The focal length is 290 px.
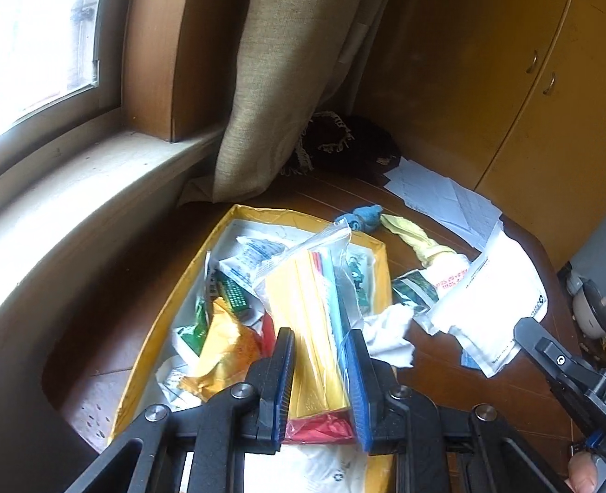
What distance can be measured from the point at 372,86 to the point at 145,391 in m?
0.733

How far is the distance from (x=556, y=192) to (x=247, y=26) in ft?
2.697

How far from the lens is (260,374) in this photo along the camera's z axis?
0.089 m

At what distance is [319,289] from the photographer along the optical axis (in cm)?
13.1

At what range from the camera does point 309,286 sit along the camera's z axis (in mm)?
133

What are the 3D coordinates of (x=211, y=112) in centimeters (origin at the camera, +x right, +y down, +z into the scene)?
(-11.7, -17.0, 32.0)

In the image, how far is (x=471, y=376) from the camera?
0.890 ft

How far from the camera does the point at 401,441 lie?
6.0 centimetres

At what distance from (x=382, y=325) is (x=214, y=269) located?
6.36 inches

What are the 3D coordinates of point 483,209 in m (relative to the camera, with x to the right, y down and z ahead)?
(0.449, -0.097, 0.611)

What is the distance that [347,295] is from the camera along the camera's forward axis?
0.465ft

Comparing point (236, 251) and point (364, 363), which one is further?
point (236, 251)

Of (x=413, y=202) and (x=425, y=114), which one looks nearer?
(x=413, y=202)

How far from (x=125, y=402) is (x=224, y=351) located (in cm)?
8.6

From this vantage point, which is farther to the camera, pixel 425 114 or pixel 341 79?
pixel 425 114

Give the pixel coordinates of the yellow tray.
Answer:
(151,350)

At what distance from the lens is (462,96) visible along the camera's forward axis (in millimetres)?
541

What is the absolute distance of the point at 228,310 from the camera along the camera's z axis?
227 millimetres
